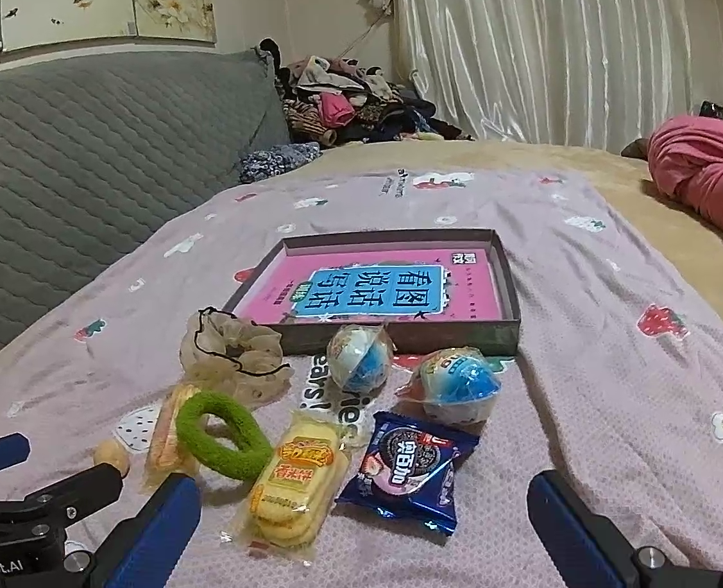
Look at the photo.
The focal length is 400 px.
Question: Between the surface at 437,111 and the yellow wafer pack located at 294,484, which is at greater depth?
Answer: the surface at 437,111

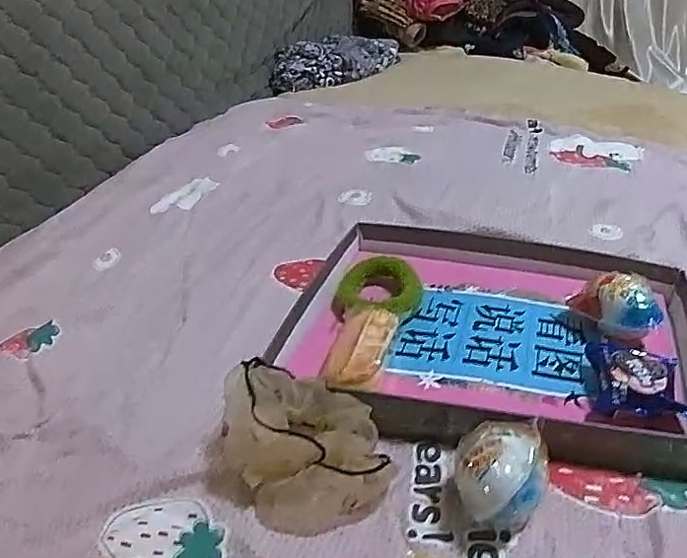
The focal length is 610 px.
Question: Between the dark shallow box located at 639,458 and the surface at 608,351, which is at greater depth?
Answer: the surface at 608,351

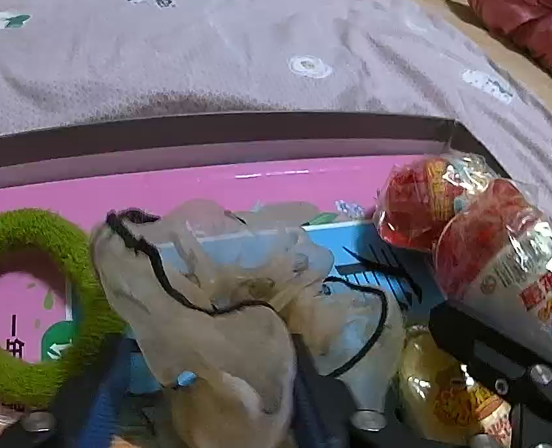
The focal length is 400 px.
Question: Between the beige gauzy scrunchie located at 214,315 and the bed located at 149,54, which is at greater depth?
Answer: the bed

